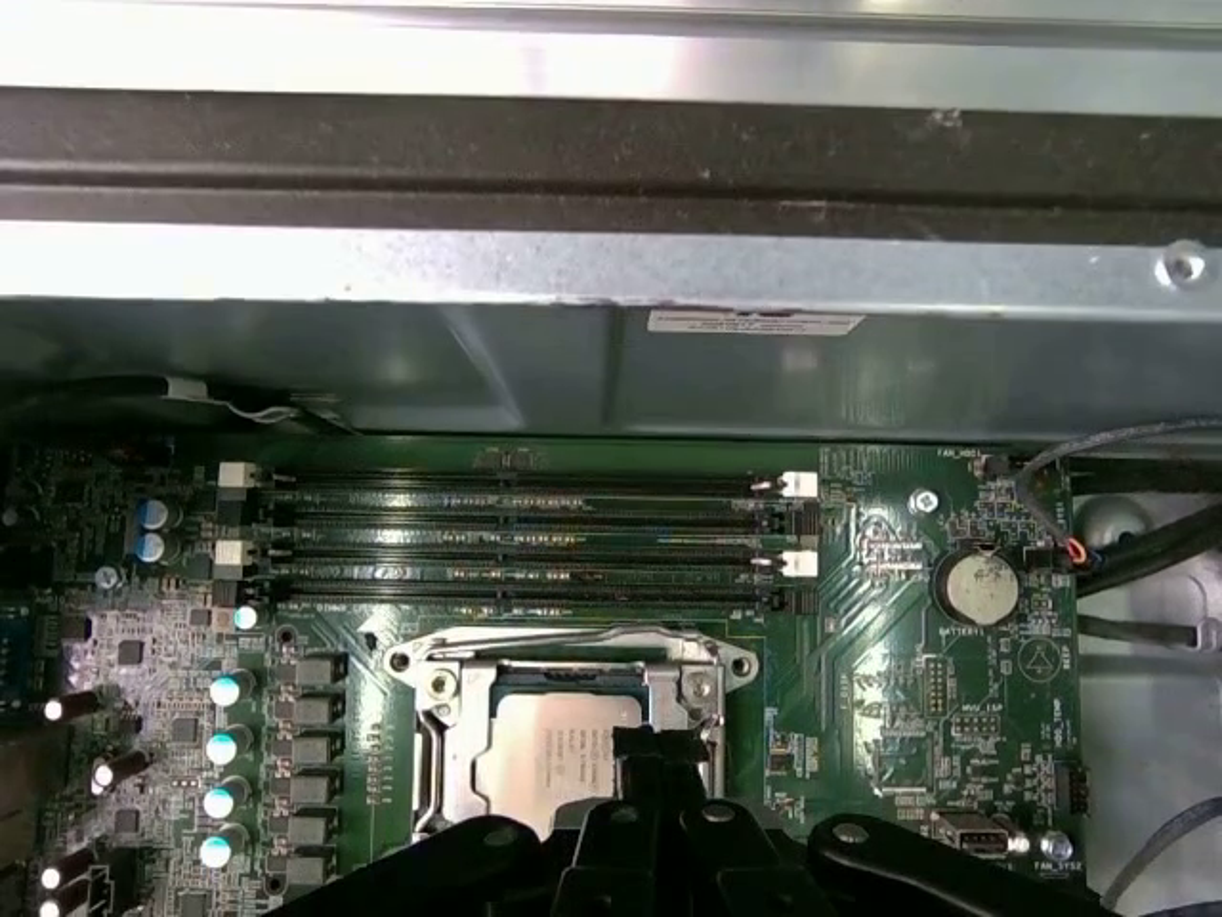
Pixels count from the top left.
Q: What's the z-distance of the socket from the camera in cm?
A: 20.6cm
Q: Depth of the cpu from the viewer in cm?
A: 19.9cm
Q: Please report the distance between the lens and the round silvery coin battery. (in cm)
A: 20.7cm
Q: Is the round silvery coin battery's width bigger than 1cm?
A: yes
